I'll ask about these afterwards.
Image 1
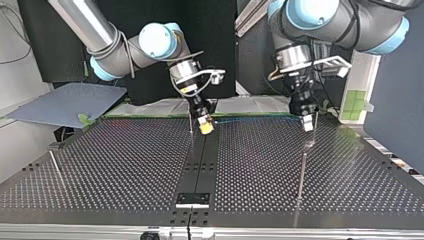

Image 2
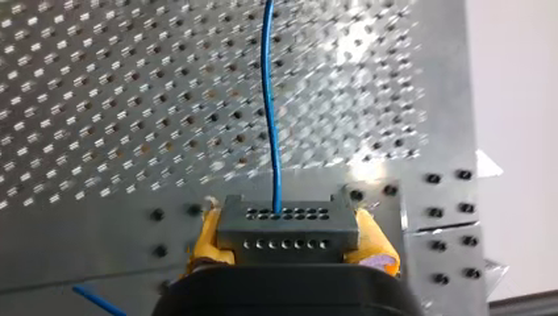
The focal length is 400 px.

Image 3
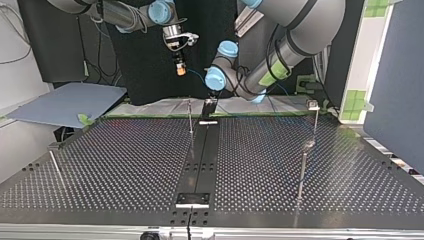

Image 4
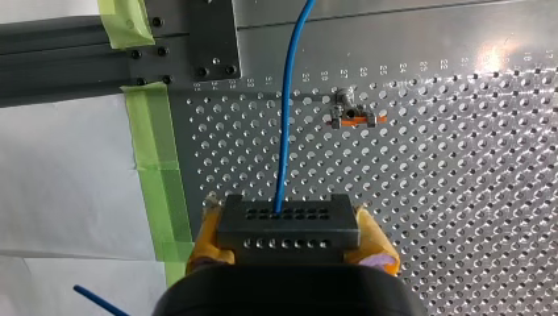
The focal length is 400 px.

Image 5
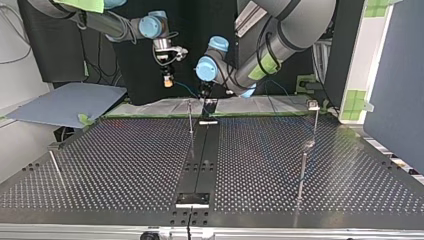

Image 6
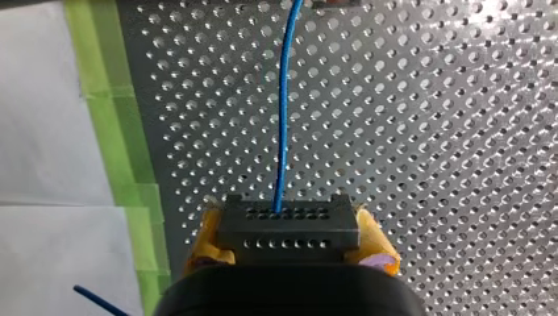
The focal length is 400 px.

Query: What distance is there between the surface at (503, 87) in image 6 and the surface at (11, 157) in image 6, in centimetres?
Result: 49.9 centimetres
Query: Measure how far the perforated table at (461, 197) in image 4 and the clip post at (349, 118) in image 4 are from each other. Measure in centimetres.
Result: 23.8 centimetres
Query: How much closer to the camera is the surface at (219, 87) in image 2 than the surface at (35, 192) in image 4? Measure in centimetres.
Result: 16.5 centimetres
